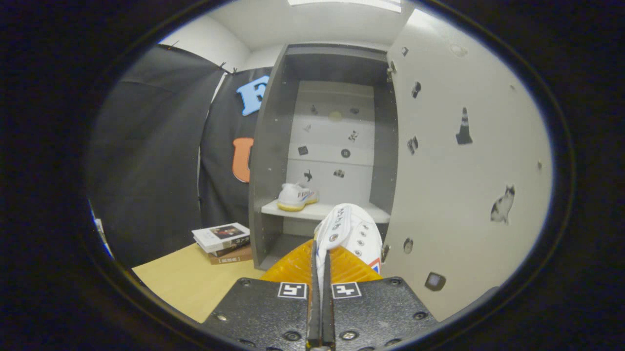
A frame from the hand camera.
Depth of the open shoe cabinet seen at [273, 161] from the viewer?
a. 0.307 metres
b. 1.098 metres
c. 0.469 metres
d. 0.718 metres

c

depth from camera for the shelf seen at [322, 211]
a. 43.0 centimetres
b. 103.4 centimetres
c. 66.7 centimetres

a

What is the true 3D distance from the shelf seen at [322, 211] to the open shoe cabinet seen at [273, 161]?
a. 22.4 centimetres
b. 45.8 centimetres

a

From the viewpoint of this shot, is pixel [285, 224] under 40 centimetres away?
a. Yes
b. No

b

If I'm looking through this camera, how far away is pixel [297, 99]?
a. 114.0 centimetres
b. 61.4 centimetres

b

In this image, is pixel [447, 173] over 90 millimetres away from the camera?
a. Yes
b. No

a

